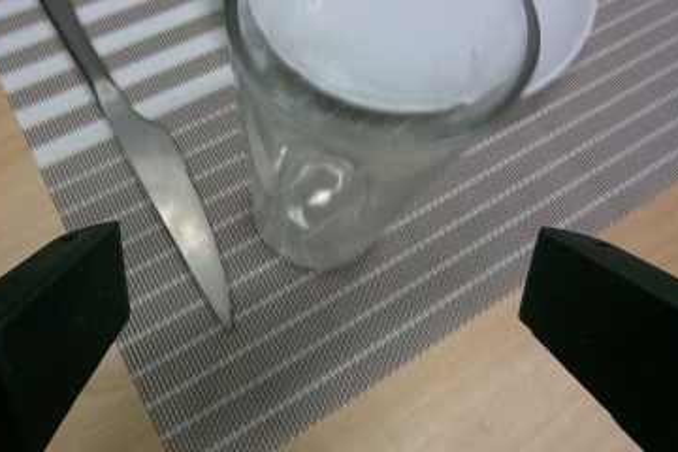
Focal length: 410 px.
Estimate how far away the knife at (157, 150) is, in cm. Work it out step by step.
True size: about 2.1 cm
Edge pixels: (132, 165), (173, 142)
Apparent size = sqrt((173 - 132)^2 + (165 - 142)^2) = 47 px
Distance = focal length * true size / apparent size = 410 * 2.1 / 47 = 18.3 cm
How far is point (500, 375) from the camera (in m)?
0.17
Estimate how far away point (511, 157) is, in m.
0.20
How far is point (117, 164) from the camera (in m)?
0.19
